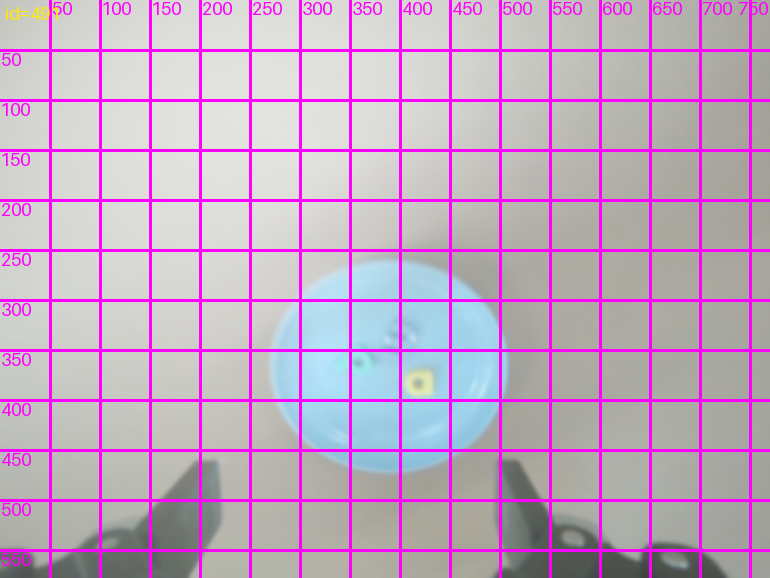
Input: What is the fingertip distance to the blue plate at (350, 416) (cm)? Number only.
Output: 26.0
